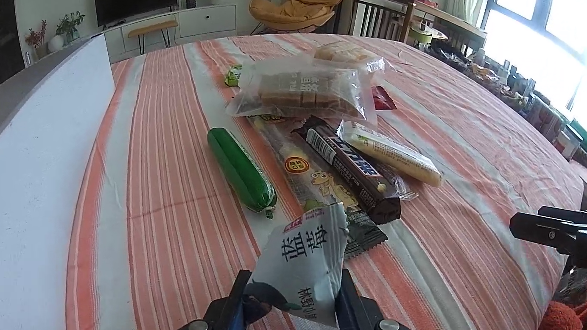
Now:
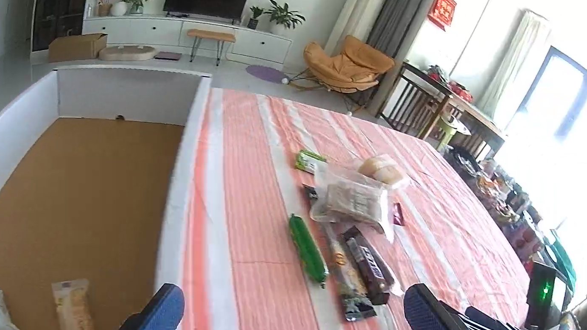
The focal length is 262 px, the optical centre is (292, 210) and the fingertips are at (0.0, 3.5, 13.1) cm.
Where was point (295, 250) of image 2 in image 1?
[221, 174]
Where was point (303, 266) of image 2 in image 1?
[234, 192]
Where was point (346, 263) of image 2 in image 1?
[309, 167]
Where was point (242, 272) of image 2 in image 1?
[141, 230]
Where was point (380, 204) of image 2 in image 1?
[342, 81]
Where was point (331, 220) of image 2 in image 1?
[267, 114]
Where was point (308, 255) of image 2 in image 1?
[234, 171]
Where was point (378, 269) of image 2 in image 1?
[367, 164]
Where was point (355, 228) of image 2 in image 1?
[315, 118]
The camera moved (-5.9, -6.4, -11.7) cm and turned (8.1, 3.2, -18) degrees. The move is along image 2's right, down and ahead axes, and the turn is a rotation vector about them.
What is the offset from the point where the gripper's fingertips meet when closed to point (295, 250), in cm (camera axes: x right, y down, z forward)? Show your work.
In image 1: (221, 174)
Lens distortion: small
With the camera's turn undone = (221, 174) rotated by (-8.1, -3.2, 18) degrees = (215, 188)
Shift in x = 215 − 295 = -80 px
Pixels from centre = 215 − 292 = -77 px
Depth = (focal length × move right − pixels from centre × move ahead) / shift = (262 × (-5.9) − (-77) × (-11.7)) / (-80) = (-1545.8 − 900.9) / (-80) = -2446.7 / (-80) = 30.6 cm
Right of the camera = (x − centre x) × depth / focal length = (295 − 292) × 30.6 / 262 = 0.4 cm
Down from the camera = (y − centre y) × depth / focal length = (250 − 210) × 30.6 / 262 = 4.7 cm
From the fingertips = (right, down, depth) − fingertips = (0.4, 4.7, 30.6) − (0.0, 3.5, 13.1) = (0.4, 1.2, 17.5) cm
Would closing now pinch that exact spot? no
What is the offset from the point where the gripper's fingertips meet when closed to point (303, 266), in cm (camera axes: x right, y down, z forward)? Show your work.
In image 1: (234, 192)
Lens distortion: small
With the camera's turn undone = (234, 192) rotated by (-8.1, -3.2, 18) degrees = (222, 209)
Shift in x = 222 − 303 = -81 px
Pixels from centre = 222 − 292 = -70 px
Depth = (focal length × move right − pixels from centre × move ahead) / shift = (262 × (-5.9) − (-70) × (-11.7)) / (-81) = (-1545.8 − 819) / (-81) = -2364.8 / (-81) = 29.2 cm
Right of the camera ≈ 1.3 cm
Down from the camera ≈ 6.4 cm
From the fingertips = (right, down, depth) − fingertips = (1.3, 6.4, 29.2) − (0.0, 3.5, 13.1) = (1.3, 2.9, 16.1) cm
Would closing now pinch that exact spot? no
